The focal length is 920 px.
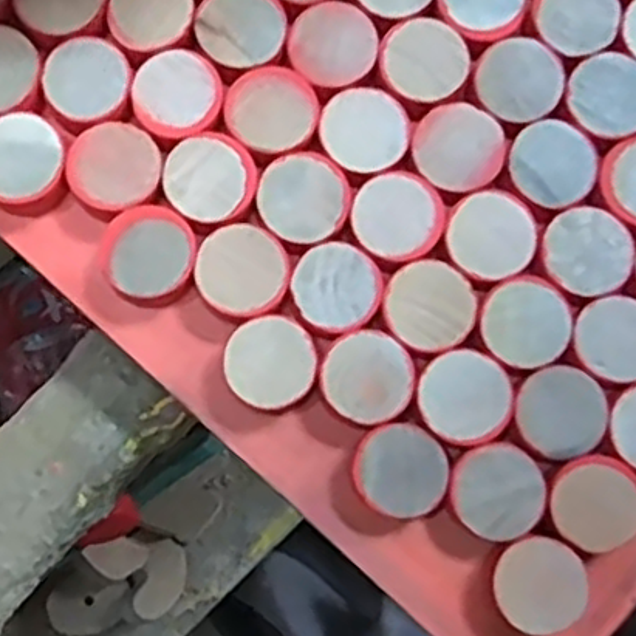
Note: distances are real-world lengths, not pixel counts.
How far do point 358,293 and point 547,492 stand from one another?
0.210 ft

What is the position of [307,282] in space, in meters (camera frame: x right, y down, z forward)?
(-0.003, -0.008, 0.218)

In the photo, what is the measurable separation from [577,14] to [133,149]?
4.50 inches

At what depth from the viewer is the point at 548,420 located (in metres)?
0.215

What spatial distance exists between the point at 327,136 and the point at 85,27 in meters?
0.065

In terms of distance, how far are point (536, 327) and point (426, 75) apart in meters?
0.067

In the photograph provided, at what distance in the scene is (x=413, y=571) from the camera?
21.9cm

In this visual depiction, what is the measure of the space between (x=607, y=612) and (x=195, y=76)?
16.3 centimetres

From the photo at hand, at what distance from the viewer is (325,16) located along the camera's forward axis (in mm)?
229

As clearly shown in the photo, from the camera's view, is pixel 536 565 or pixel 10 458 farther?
pixel 10 458

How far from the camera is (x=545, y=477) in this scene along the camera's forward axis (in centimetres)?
21.4

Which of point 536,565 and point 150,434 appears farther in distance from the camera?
point 150,434

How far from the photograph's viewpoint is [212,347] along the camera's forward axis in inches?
8.82

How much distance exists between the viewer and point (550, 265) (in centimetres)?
22.2

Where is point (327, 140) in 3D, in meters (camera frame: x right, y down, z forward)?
(0.002, -0.043, 0.224)

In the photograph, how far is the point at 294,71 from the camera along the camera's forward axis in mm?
226

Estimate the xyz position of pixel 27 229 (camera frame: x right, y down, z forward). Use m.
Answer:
(-0.072, -0.022, 0.226)

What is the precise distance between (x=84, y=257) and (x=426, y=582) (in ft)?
0.377

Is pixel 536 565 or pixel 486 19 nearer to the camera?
pixel 536 565

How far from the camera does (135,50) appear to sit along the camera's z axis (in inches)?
8.88

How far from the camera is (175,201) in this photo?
8.61 inches
